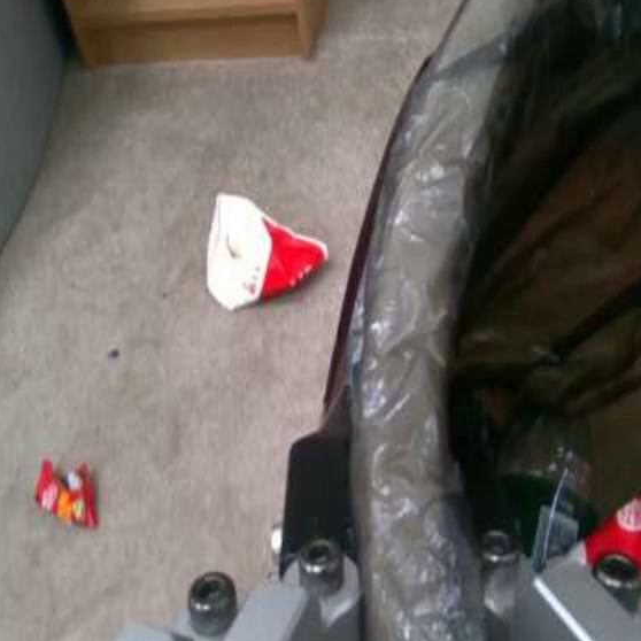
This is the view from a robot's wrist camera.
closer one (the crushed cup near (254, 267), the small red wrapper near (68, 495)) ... The small red wrapper
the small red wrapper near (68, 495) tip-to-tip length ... 67 millimetres
